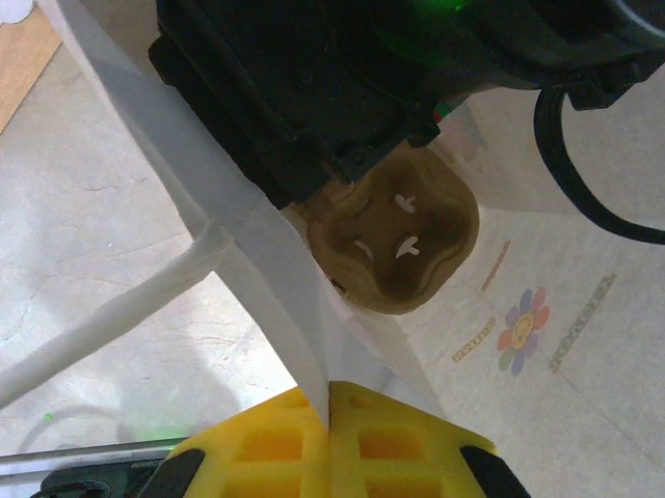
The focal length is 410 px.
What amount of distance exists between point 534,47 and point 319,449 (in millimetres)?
73

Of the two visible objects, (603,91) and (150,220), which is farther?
(150,220)

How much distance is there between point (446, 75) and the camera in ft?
0.29

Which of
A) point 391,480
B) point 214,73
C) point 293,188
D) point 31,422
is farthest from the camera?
point 31,422

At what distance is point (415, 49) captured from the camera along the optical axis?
0.286 ft

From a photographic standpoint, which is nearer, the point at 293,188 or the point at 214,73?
the point at 214,73

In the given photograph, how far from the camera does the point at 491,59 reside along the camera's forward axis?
7.2cm

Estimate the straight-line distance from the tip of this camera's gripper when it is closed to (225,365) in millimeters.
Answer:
263

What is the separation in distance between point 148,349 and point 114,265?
73 mm

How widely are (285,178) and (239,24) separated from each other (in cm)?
4.6

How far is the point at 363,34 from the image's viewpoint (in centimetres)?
9.5

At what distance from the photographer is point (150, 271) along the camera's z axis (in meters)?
0.33

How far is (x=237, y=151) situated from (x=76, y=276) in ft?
0.87

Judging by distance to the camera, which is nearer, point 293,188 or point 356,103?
point 356,103

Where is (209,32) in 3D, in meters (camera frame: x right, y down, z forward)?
(-0.027, -0.051, 0.094)

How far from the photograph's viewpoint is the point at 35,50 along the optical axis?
0.929ft

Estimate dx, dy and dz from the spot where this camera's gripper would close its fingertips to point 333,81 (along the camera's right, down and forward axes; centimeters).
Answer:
(0.1, -7.7, 0.8)

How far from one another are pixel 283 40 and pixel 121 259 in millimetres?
280

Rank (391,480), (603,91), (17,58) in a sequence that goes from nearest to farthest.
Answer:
(391,480), (603,91), (17,58)

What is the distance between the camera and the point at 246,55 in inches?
3.67

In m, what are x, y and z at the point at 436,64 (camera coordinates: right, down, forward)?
(0.024, -0.040, 0.087)

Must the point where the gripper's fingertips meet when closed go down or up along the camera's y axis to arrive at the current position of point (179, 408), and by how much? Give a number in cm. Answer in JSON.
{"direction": "down", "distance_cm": 9.7}

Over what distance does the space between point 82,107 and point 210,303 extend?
179 millimetres

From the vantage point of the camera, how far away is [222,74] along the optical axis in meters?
0.11

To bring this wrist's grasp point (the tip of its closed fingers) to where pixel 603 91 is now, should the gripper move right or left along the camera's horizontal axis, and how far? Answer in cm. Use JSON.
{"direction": "right", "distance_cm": 5.7}

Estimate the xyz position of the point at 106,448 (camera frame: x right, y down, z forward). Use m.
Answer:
(-0.186, 0.168, 0.340)

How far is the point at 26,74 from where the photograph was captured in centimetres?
28.9
